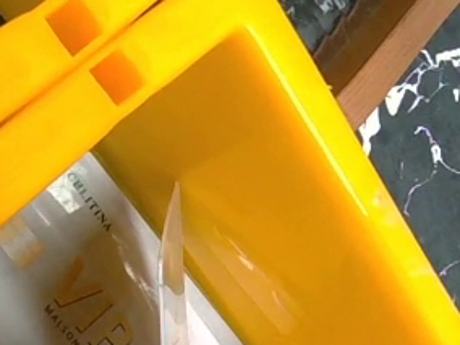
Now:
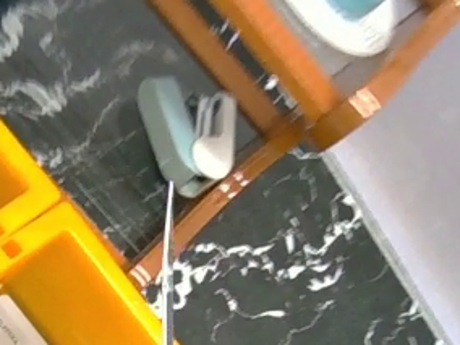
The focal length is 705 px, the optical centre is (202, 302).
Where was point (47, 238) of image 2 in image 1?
[201, 47]
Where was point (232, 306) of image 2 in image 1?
[436, 155]
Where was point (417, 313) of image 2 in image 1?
out of view
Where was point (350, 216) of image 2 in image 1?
out of view
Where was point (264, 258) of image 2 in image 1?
out of view
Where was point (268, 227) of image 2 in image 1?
out of view
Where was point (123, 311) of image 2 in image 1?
[352, 224]
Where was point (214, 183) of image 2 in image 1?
out of view
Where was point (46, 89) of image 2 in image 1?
out of view
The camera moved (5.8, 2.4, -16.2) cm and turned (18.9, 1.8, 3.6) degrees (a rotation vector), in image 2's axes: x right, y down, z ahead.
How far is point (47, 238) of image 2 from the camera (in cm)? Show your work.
In image 1: (201, 47)
Lens distortion: small
Without the rotation = (201, 47) rotated by (-18.9, -1.8, -3.6) degrees = (171, 291)
Shift in x = 171 - 47 = 124 px
Pixels from centre = 171 - 202 = -31 px
Depth = (focal length × move right - pixels from centre × move ahead) / shift = (705 × 5.8 - (-31) × (-16.2)) / 124 = (4089 - 502.2) / 124 = 3586.8 / 124 = 28.9 cm
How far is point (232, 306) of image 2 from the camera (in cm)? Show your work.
In image 1: (436, 155)
Lens distortion: small
Without the rotation = (436, 155) rotated by (-18.9, -1.8, -3.6) degrees = (406, 377)
Shift in x = 406 - 232 = 174 px
Pixels from centre = 406 - 202 = 204 px
Depth = (focal length × move right - pixels from centre × move ahead) / shift = (705 × 5.8 - 204 × (-16.2)) / 174 = (4089 - (-3304.8)) / 174 = 7393.8 / 174 = 42.5 cm
